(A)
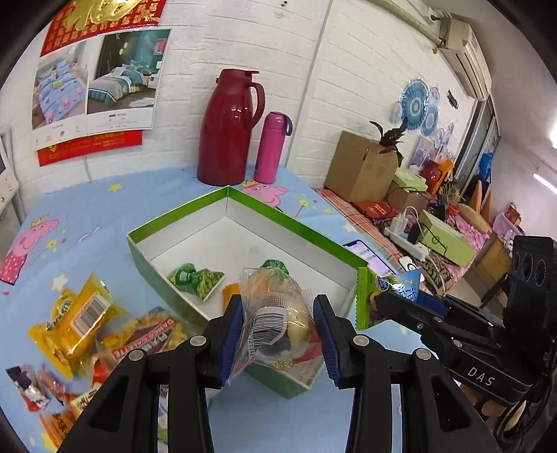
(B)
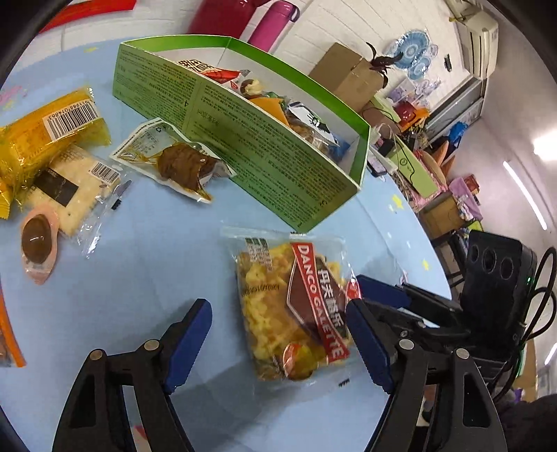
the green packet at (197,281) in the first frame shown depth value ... 25.4 cm.
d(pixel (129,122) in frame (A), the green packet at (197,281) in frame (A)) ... 46.6 cm.
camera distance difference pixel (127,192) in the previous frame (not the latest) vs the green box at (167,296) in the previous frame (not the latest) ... 18.8 cm.
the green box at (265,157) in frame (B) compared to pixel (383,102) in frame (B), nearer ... The green box at (265,157) in frame (B).
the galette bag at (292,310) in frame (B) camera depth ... 12.1 cm.
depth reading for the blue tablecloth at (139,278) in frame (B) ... 10.7 cm.
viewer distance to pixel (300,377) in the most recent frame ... 10.5 cm.
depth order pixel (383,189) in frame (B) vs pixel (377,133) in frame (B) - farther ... Pixel (377,133) in frame (B).
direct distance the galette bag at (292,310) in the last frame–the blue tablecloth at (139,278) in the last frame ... 9.4 cm.
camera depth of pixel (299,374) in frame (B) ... 10.5 cm.
